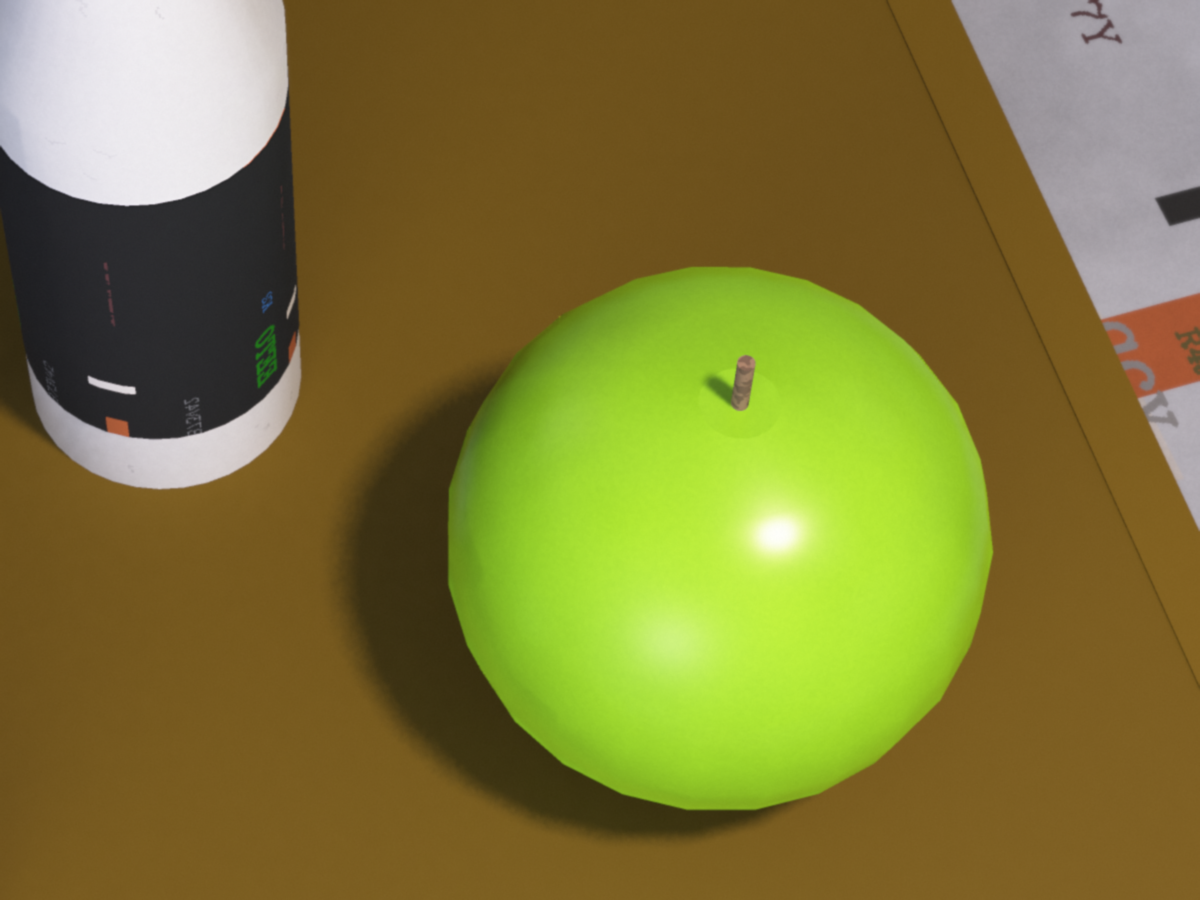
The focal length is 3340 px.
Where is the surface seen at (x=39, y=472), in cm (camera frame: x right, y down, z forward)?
(-8.9, 0.4, 53.3)

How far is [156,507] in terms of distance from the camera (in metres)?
0.531

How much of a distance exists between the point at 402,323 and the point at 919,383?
0.361 feet

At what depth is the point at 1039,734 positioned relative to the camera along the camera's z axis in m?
0.518

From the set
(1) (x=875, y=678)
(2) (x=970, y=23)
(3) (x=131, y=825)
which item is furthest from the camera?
(2) (x=970, y=23)

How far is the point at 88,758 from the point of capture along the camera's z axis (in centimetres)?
50.7

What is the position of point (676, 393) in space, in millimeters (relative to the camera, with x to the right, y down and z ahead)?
(11, -8, 461)

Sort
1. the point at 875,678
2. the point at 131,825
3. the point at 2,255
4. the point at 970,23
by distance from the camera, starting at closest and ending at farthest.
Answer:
the point at 875,678, the point at 131,825, the point at 2,255, the point at 970,23

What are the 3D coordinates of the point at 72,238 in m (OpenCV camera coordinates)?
(-0.075, -0.030, 0.477)

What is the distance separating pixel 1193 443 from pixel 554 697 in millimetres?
370

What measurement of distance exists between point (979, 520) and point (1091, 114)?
1.306 feet

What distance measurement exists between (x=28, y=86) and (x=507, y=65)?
142 mm

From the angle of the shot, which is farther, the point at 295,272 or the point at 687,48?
the point at 687,48

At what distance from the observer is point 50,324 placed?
50.2 centimetres

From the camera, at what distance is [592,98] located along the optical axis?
0.578 meters

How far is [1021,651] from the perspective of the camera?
0.525 m

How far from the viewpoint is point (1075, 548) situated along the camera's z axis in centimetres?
53.6

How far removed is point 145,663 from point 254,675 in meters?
0.017

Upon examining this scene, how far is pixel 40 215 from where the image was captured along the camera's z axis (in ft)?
1.563

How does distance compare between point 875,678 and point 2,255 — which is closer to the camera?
point 875,678

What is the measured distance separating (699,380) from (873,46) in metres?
0.144

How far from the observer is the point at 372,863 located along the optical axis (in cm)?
50.1
